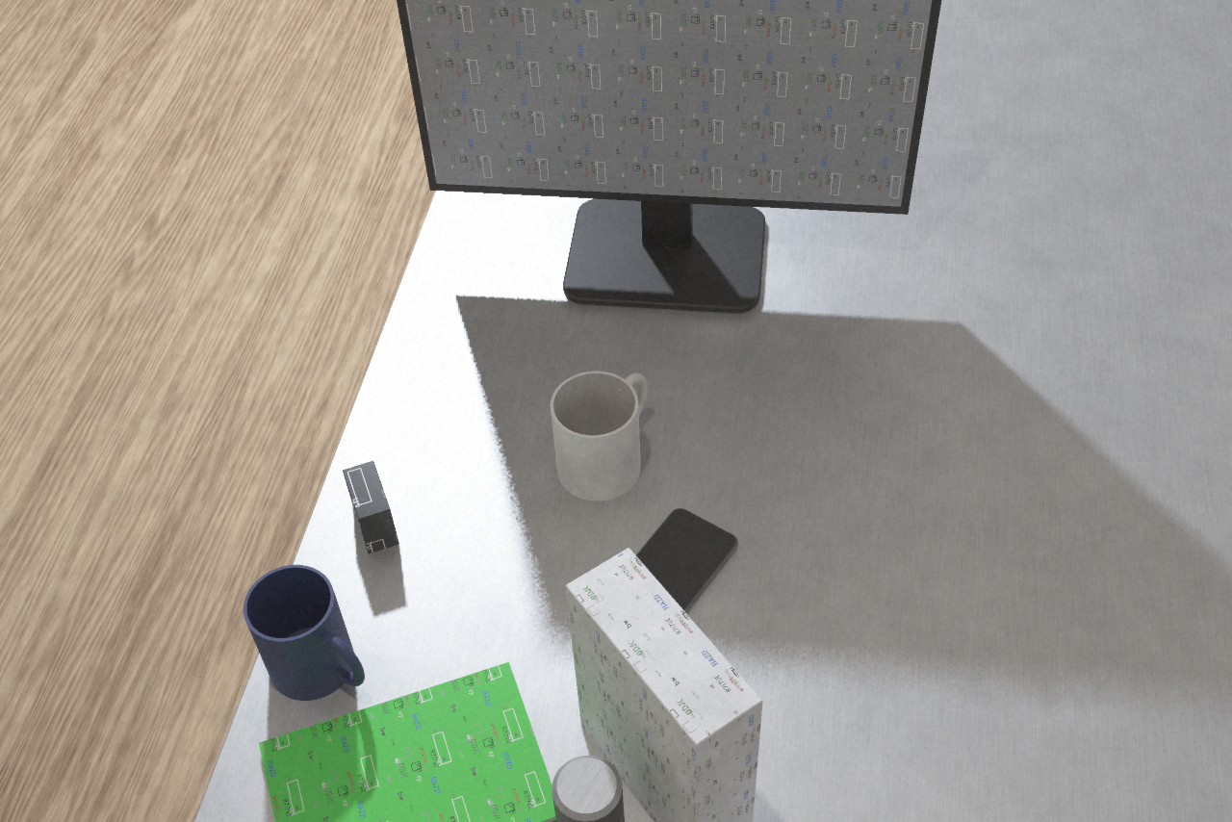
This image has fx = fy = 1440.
- distance from camera to the monitor at pixel <673, 124> (centimeters): 149
- pixel <827, 15>–the monitor at pixel <673, 124> distance (centimeters): 20
- more distant: the book at pixel <417, 759> or the box at pixel <661, 698>: book
- the box at pixel <661, 698> to the book at pixel <417, 759> straight line (centimeters): 31
- pixel <633, 207> range from camera (centimeters): 168
- line length pixel <594, 378> to pixel <673, 109> (centimeters): 30
